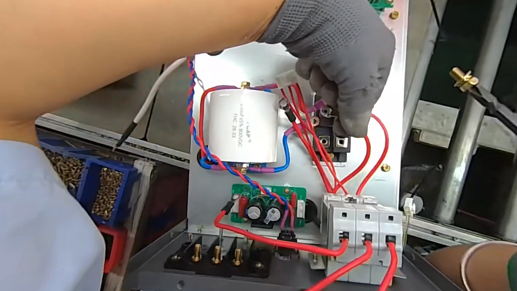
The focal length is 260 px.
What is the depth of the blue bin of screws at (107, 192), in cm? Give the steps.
Opposite edges: (115, 160), (97, 223)
Real size ~ 15.9 cm
Apparent size = sqrt((115 - 97)**2 + (223 - 160)**2) = 66 px
Distance from the camera = focal length * real size / apparent size = 260 * 15.9 / 66 = 62.6 cm
